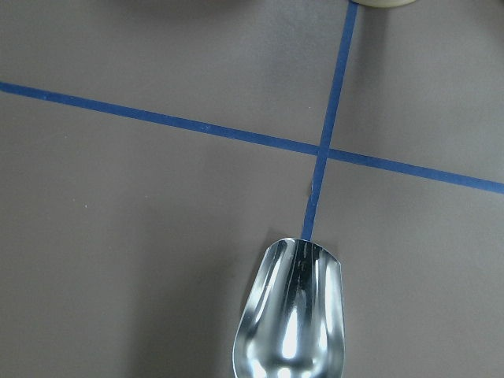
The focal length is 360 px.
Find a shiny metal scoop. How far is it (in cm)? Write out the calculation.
Location: (291, 334)
Edge pixels: (245, 308), (342, 308)
Apparent size = 342 - 245 = 97 px
Real size ~ 8.9 cm
Depth = focal length * real size / apparent size = 360 * 8.9 / 97 = 33.0 cm
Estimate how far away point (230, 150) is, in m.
0.362
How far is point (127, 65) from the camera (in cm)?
36.9
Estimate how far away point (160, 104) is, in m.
0.366
